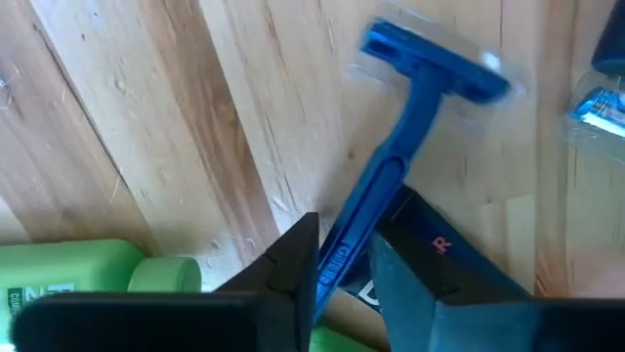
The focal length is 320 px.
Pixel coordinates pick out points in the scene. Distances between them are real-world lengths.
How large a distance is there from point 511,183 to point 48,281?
5.89 inches

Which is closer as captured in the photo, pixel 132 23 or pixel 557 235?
pixel 132 23

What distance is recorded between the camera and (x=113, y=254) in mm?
100

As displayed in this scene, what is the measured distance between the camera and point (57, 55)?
9.2cm

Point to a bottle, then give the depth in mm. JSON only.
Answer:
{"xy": [88, 279], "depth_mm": 95}

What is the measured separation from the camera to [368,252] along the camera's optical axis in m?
0.101

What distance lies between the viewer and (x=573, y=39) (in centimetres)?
8.9

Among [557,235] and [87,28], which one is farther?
[557,235]

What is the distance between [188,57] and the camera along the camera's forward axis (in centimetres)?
9.2

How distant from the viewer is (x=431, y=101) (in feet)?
0.283

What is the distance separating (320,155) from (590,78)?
0.272ft

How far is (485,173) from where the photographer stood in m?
0.104

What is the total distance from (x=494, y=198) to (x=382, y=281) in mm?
52

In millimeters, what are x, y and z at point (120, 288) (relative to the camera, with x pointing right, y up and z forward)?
(-61, -35, 99)

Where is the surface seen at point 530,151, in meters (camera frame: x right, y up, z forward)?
(0.070, 0.009, 0.101)

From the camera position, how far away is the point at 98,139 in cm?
10.1

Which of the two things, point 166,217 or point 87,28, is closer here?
point 87,28

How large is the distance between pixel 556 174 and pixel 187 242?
0.426ft

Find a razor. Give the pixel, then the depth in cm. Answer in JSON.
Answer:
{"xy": [405, 147], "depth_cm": 8.8}
